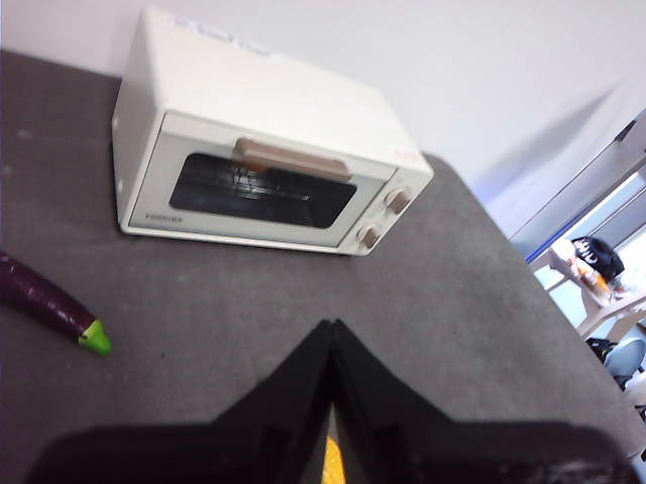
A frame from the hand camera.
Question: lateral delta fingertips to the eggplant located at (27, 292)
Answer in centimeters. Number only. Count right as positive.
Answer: -27.3

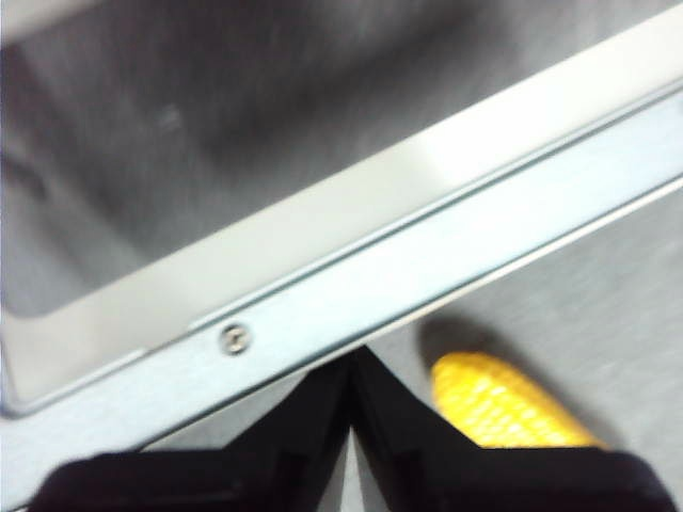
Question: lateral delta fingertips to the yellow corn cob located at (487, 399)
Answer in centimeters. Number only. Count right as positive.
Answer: +5.5

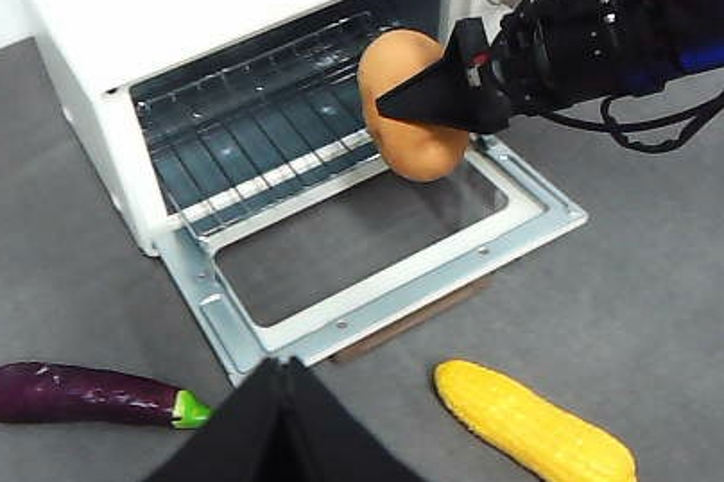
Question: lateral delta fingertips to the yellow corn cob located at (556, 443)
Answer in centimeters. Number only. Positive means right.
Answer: +16.8

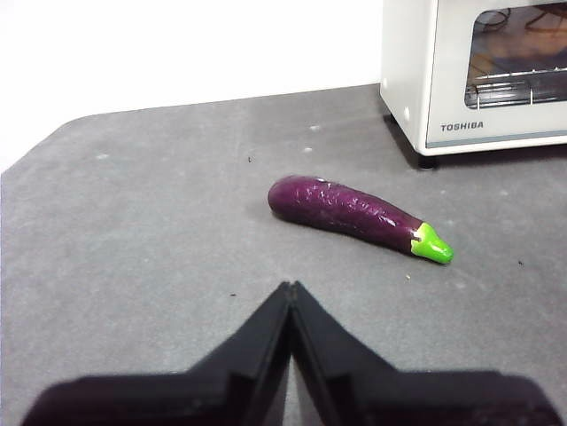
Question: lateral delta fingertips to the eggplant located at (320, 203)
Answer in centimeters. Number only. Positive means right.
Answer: +2.5

